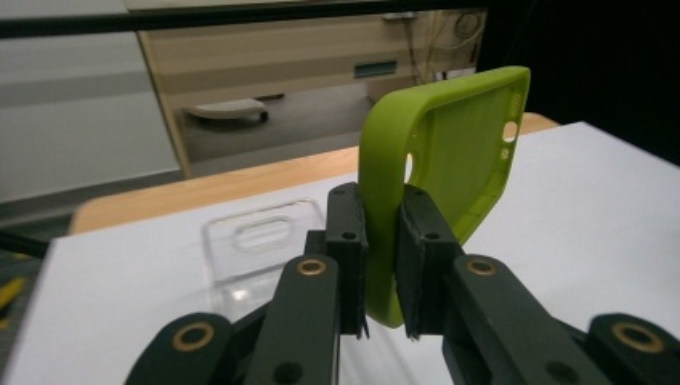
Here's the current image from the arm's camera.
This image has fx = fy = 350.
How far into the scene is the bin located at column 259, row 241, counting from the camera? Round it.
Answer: ~34 centimeters
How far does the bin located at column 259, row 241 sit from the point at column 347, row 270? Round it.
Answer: ~28 centimeters
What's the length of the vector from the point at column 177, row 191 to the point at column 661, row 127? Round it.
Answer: ~138 centimeters
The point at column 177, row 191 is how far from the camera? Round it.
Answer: ~48 centimeters
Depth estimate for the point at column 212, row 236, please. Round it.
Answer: ~29 centimeters
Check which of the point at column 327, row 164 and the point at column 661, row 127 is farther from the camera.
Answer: The point at column 661, row 127
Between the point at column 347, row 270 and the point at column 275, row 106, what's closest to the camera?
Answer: The point at column 347, row 270
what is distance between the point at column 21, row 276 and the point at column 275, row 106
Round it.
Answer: ~138 centimeters
